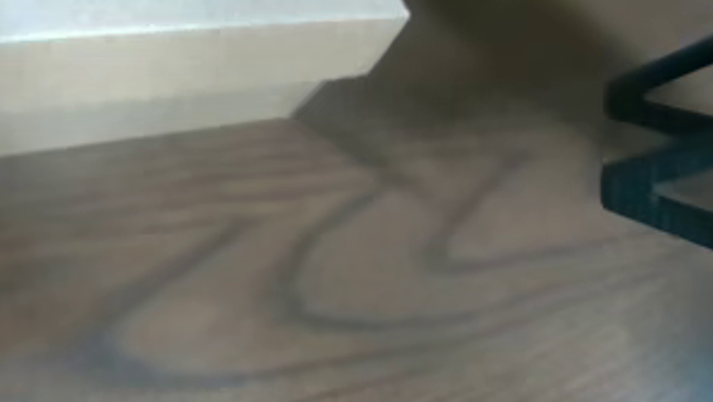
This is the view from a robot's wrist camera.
farther item, point x=264, y=367 vs point x=498, y=273 ... point x=498, y=273
depth of point x=575, y=297 ... 18.5 inches
range to point x=216, y=240 ... 14.3 inches
camera depth of point x=410, y=360 ... 15.6 inches
farther from camera (point x=496, y=56 vs point x=498, y=343) ... point x=496, y=56
range point x=498, y=273 to point x=410, y=360 ... 3.2 inches
